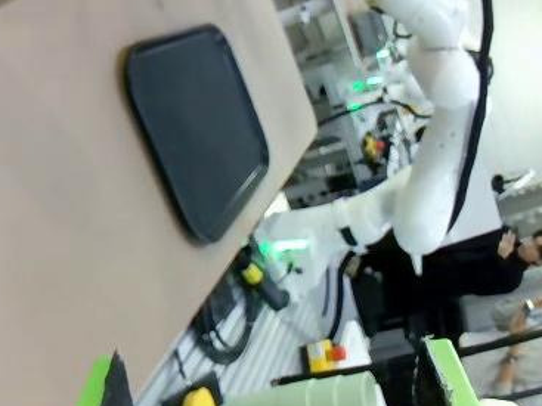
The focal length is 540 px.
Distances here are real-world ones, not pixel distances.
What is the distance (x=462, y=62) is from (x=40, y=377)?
0.69 meters

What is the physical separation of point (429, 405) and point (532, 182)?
554.0 centimetres

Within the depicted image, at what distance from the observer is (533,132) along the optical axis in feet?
15.63

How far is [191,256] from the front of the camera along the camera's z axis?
636mm

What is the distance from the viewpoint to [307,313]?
1.36m

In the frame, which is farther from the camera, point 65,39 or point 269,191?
point 269,191

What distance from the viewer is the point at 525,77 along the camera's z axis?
4585 millimetres

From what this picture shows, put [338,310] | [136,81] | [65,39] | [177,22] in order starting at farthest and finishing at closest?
[338,310] > [177,22] > [136,81] > [65,39]

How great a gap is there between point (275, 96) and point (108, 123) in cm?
57.1

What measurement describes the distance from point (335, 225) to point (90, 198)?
744mm

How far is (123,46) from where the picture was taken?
1.964 feet

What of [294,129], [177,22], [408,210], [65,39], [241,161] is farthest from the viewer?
[294,129]

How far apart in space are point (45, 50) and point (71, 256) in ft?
0.65

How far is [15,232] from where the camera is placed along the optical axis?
1.295 ft

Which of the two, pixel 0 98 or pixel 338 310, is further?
pixel 338 310

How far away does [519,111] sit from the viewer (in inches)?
185.85

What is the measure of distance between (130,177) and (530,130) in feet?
16.50

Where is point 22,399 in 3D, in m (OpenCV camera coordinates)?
(-0.185, 0.151, 0.359)

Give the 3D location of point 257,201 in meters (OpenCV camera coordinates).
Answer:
(-0.021, -0.002, 0.851)

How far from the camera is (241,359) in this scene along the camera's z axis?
3.245ft

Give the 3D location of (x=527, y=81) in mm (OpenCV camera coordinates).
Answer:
(2435, -1104, 4598)

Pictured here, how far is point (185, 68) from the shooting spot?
72.4 cm

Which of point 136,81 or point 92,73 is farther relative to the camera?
point 136,81
